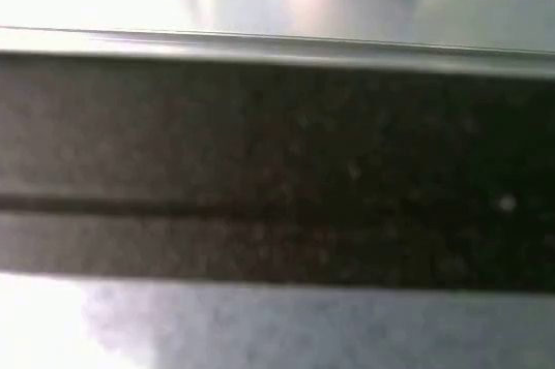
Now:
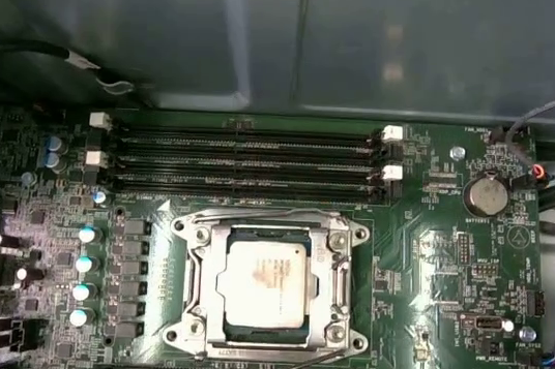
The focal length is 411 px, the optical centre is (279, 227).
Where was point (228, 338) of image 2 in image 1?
out of view
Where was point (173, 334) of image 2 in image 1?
out of view
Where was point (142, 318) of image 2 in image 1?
out of view
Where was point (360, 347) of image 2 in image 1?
out of view
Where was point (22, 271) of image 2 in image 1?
out of view
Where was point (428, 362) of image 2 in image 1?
out of view
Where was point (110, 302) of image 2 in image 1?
out of view
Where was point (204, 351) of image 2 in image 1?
out of view
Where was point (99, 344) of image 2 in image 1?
out of view
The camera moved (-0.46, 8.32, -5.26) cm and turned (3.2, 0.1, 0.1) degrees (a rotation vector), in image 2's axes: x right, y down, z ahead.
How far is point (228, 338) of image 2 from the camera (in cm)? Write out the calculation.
Match in image 1: out of view, so can't triangulate
Depth by eye ≈ 20.4 cm
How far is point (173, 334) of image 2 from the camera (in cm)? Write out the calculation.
Match in image 1: out of view, so can't triangulate
Depth by eye ≈ 20.7 cm
